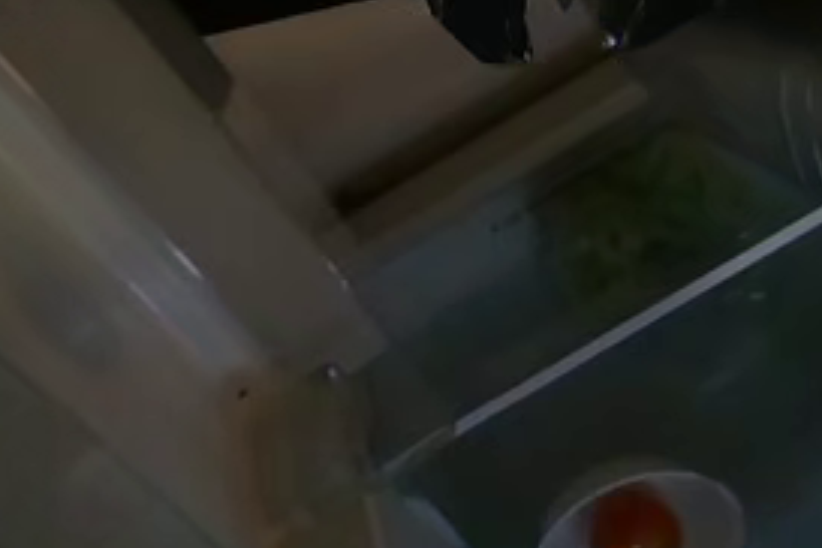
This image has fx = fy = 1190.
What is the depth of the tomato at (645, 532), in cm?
79.3
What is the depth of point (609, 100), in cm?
89.2
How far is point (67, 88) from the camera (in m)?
0.588
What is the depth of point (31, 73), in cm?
57.1
